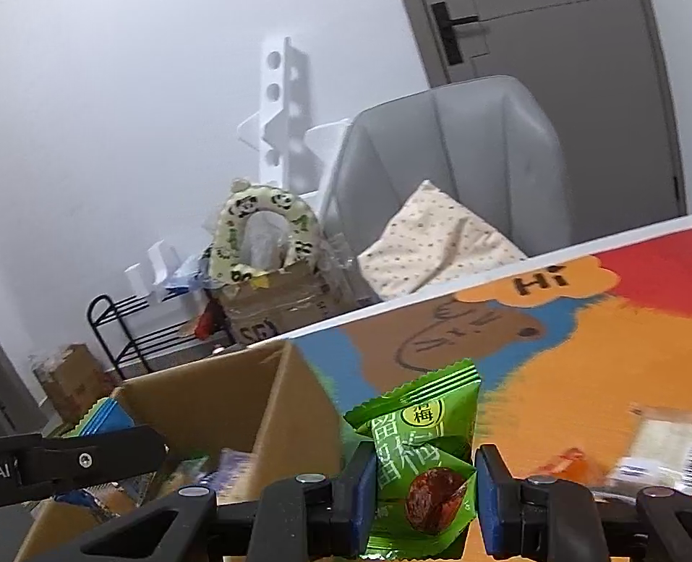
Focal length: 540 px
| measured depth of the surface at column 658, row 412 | 0.27 m |
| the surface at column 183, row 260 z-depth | 2.25 m |
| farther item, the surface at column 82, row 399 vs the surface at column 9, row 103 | The surface at column 82, row 399 |
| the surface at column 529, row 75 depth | 1.80 m |
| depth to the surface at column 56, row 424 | 2.54 m |
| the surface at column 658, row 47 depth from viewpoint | 1.64 m |
